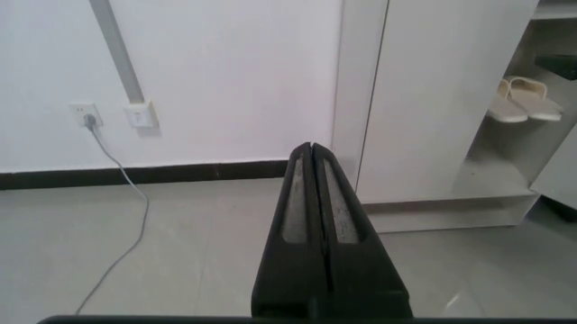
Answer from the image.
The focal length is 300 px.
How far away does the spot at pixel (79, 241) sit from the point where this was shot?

724mm

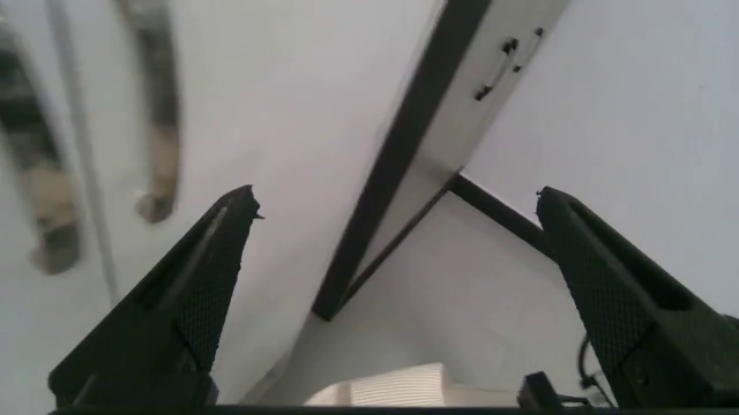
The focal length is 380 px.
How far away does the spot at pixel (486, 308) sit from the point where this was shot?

981mm

